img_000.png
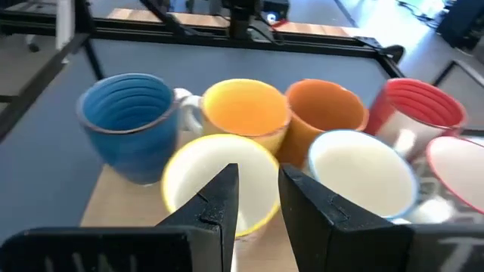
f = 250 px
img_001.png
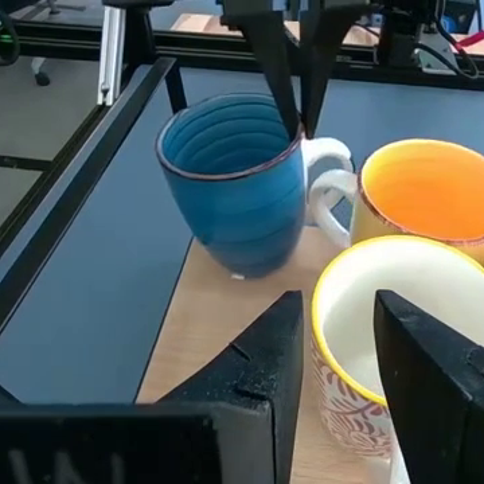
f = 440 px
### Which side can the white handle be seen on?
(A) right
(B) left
A

